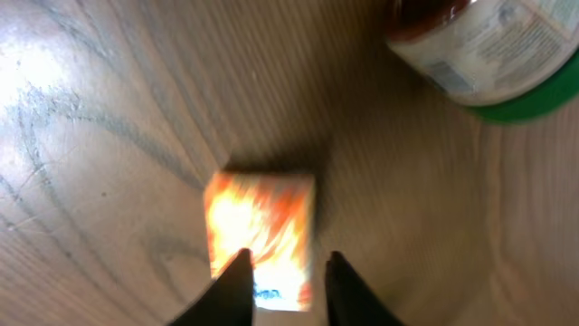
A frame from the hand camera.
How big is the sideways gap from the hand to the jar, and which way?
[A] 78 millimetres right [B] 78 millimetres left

[A]

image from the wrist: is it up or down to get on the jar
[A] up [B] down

[A]

